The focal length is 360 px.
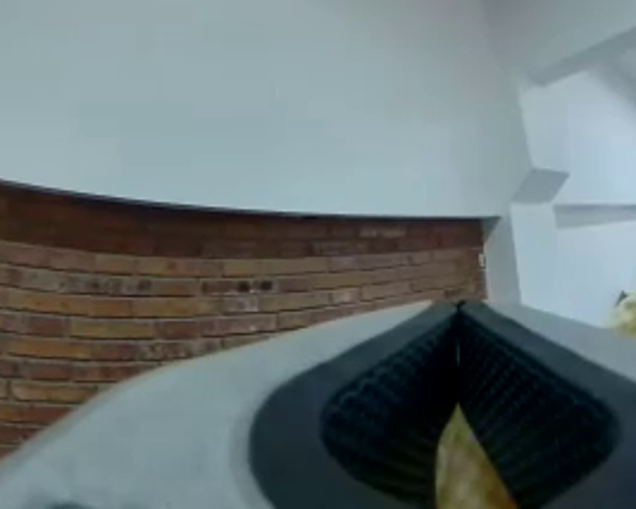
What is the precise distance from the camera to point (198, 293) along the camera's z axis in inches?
46.21

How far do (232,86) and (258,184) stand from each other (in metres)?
0.306

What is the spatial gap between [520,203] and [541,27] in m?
0.943

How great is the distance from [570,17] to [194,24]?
1629 millimetres

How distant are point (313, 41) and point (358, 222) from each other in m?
0.693

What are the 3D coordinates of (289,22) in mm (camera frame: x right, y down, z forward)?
(-150, -780, 1123)

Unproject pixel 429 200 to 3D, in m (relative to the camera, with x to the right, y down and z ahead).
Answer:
(0.433, -0.201, 1.386)

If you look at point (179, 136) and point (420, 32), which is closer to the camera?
point (179, 136)

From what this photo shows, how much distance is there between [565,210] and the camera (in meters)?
1.945

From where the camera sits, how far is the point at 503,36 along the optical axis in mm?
1512

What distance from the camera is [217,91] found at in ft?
3.424

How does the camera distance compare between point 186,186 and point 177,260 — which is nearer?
point 186,186

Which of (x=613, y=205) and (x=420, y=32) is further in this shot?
(x=613, y=205)

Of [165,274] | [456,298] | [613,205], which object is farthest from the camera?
[613,205]

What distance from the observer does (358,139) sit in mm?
1247

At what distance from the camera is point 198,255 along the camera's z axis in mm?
1171

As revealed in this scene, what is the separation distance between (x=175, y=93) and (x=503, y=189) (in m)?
1.394

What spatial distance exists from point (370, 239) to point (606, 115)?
2606mm

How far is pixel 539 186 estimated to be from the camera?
150.3cm

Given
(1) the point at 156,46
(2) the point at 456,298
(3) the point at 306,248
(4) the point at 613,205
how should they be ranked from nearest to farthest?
(1) the point at 156,46
(3) the point at 306,248
(2) the point at 456,298
(4) the point at 613,205

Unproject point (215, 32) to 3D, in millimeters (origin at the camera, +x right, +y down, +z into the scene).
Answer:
(-363, -651, 1025)

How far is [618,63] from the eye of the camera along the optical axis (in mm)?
2328

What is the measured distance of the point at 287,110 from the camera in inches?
44.70
